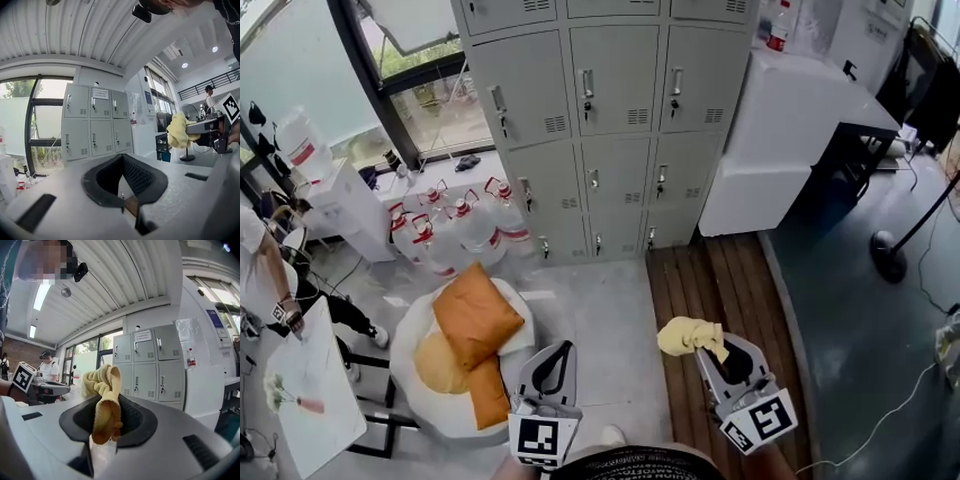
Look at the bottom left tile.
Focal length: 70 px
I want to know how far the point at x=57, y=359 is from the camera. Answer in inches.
119.1 in, roughly.
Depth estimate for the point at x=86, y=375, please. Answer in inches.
It's about 4.4 in away.
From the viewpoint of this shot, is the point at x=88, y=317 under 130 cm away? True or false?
False
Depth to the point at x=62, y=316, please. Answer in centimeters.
It's roughly 160.6 cm from the lens.
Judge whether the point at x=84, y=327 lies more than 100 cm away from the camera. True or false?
True
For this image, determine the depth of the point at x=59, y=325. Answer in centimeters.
Somewhere near 199.6 cm.
